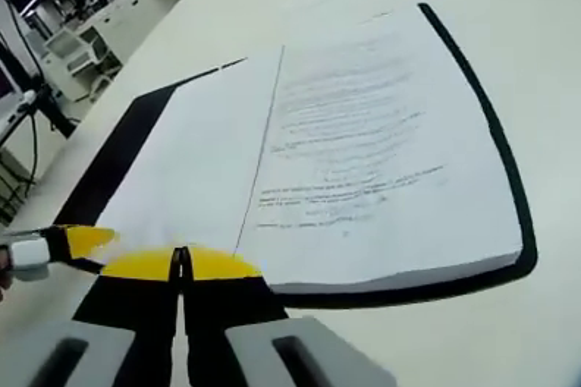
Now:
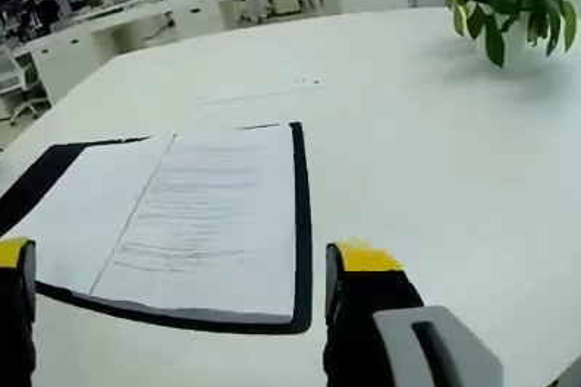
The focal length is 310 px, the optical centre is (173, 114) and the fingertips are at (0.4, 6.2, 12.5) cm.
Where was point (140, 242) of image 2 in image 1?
[283, 187]
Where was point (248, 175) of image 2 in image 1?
[397, 66]
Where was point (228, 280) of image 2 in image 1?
[431, 216]
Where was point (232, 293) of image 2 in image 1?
[445, 237]
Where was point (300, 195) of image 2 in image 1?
[471, 80]
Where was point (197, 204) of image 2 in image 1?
[345, 117]
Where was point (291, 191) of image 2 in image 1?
[460, 74]
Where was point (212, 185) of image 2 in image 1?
[355, 89]
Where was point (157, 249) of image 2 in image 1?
[312, 192]
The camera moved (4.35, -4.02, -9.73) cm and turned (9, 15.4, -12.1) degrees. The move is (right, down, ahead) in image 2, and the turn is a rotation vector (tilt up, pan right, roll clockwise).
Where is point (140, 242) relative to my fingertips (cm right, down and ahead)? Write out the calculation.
Match in image 1: (283, 187)
Lens distortion: too large to triangulate
Depth: about 30.6 cm
Right of the camera: about -3.5 cm
Down from the camera: about 13.5 cm
From the fingertips = (right, down, depth) - fingertips = (-3.5, 13.5, 30.6) - (0.4, 6.2, 12.5) = (-3.9, 7.3, 18.1) cm
Would closing now pinch that exact spot? no
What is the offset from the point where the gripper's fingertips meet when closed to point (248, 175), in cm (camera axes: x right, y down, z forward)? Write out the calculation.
Match in image 1: (397, 66)
Lens distortion: too large to triangulate
Depth: about 35.8 cm
Right of the camera: about 9.0 cm
Down from the camera: about 7.2 cm
From the fingertips = (right, down, depth) - fingertips = (9.0, 7.2, 35.8) - (0.4, 6.2, 12.5) = (8.6, 1.0, 23.3) cm
Would closing now pinch that exact spot? no
